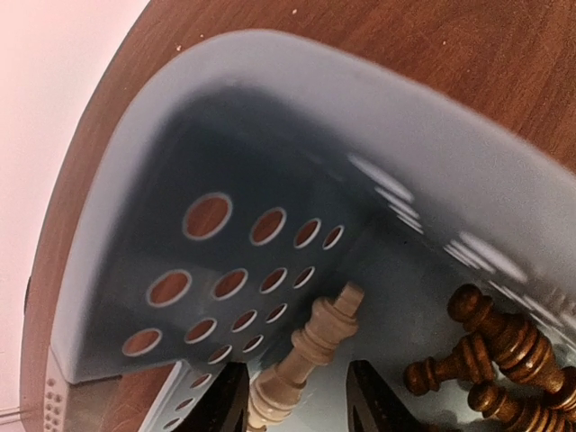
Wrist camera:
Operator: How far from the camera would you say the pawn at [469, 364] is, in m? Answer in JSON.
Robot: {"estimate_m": 0.08}
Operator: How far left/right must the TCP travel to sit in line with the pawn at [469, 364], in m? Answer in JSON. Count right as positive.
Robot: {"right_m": 0.06}
